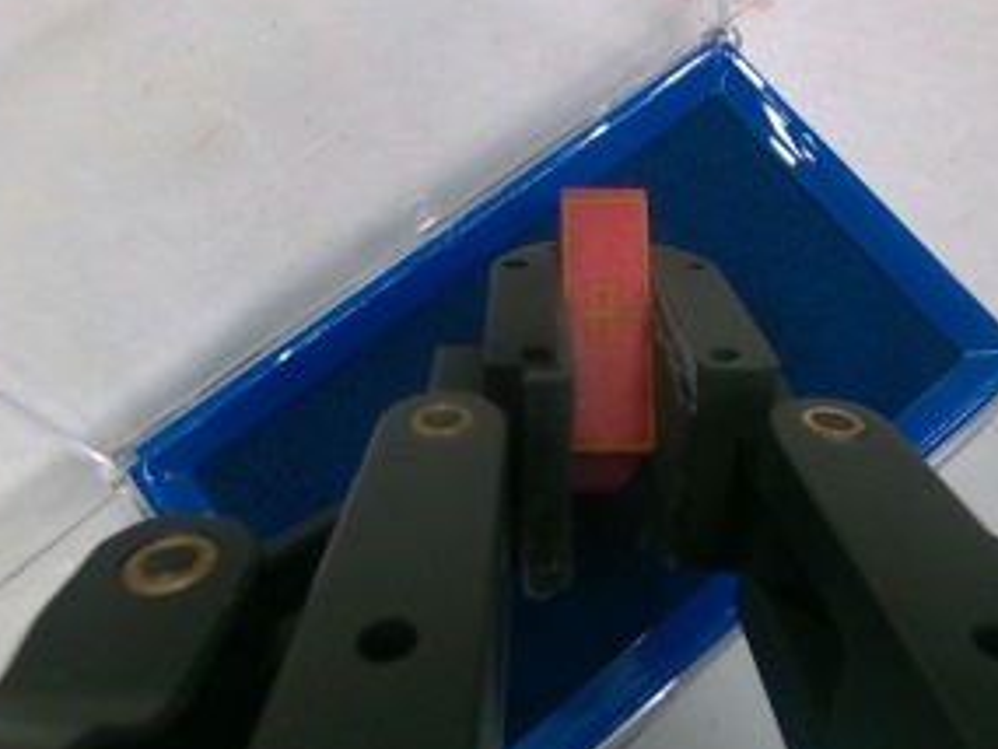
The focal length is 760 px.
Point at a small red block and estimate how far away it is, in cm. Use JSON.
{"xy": [607, 334], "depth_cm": 10.4}
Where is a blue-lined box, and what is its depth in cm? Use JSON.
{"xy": [856, 313], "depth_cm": 13.3}
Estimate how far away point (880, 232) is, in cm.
13.5
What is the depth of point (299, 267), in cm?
14.9
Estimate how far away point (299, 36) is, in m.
0.161
